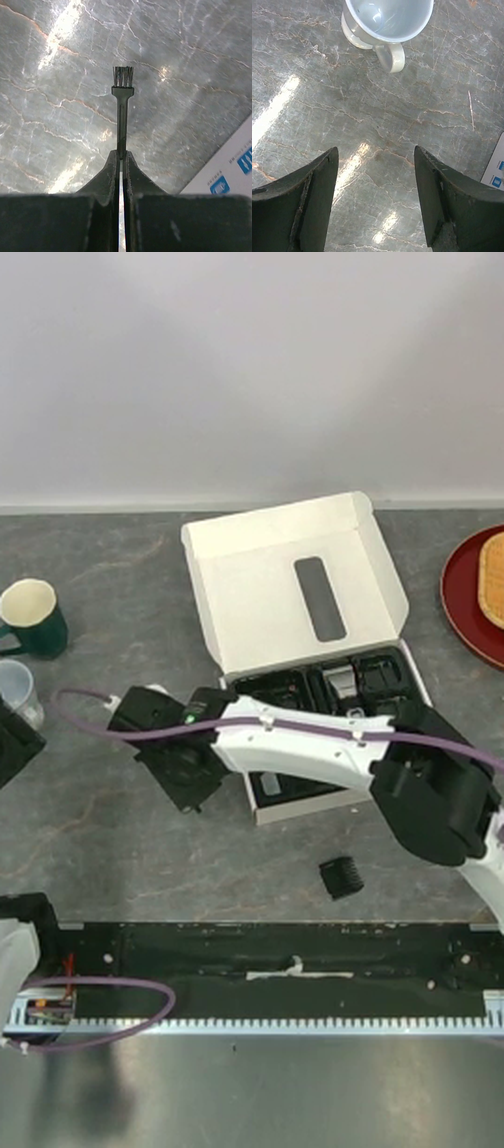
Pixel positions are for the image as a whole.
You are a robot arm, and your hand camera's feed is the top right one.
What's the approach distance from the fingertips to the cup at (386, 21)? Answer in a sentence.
Moving straight along its axis, the tool tip reaches the level of the cup at (386, 21) after 18.0 centimeters.
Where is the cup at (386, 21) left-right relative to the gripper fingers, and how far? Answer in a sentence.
Measured left/right from the fingertips, the cup at (386, 21) sits 1.2 centimeters to the right.
